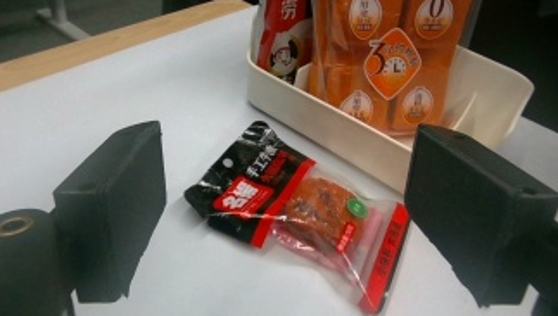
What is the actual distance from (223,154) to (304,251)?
0.10 meters

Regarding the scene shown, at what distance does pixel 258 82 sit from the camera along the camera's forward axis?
1.167 ft

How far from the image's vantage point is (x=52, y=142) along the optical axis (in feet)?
0.97

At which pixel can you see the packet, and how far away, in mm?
(294, 208), 274 mm

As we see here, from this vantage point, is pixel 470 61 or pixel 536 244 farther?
pixel 470 61

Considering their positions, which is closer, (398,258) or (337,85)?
(398,258)

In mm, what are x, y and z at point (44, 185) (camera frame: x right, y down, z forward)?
(-170, 20, 263)

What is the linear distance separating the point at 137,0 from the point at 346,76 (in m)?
2.06

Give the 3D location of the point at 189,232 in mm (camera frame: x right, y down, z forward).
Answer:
(-64, 53, 262)

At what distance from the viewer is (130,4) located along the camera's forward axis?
1984 mm

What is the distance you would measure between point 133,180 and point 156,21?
49.5cm

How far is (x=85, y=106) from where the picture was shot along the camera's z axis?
33.5 centimetres

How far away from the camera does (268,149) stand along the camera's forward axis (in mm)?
327

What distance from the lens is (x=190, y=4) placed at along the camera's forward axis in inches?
58.33

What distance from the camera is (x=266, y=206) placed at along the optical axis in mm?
273

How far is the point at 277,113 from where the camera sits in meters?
0.36

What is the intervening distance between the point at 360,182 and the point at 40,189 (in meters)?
0.26

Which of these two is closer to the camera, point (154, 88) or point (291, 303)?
point (291, 303)
